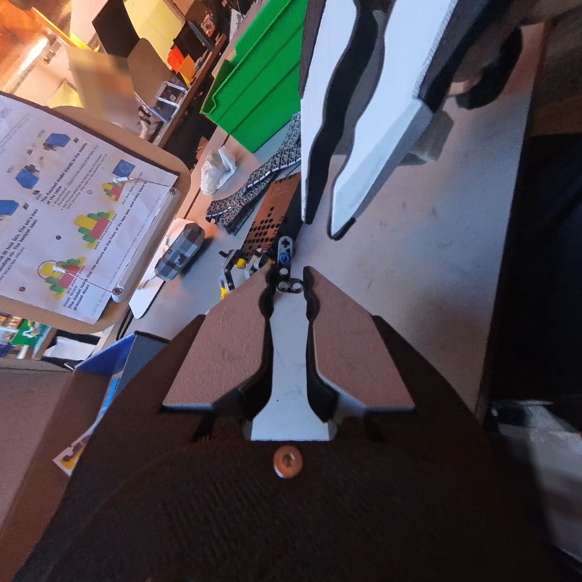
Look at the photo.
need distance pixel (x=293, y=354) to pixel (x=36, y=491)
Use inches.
17.0 in
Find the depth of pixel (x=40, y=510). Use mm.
326 mm
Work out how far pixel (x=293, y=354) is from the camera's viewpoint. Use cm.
19.7 cm
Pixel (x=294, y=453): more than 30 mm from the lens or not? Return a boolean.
True
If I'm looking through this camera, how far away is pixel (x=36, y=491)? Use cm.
33.1 cm
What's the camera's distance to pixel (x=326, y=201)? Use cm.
25.3 cm
